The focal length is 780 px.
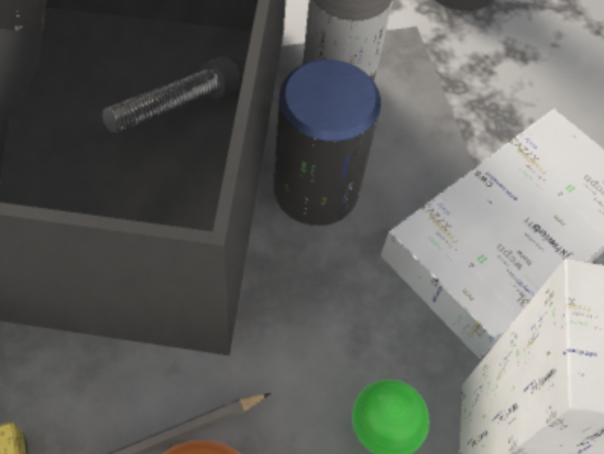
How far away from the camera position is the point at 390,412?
0.482 metres

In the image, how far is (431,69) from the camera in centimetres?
66.9

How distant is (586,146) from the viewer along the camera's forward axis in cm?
59.1

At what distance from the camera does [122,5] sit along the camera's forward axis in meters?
0.662

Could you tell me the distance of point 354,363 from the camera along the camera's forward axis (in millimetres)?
543

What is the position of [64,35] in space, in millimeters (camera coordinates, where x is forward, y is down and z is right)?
(660, -168, -209)

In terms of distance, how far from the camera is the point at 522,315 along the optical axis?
1.384 ft

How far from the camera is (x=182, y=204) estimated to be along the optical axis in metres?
0.589

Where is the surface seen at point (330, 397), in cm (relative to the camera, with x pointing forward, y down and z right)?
(53.1, 11.3, 1.8)

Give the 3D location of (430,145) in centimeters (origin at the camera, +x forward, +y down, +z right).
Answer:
(63.2, -6.6, 10.3)

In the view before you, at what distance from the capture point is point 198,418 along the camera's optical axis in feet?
1.670

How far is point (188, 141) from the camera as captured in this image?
616 millimetres

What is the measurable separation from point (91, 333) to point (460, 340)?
0.841ft
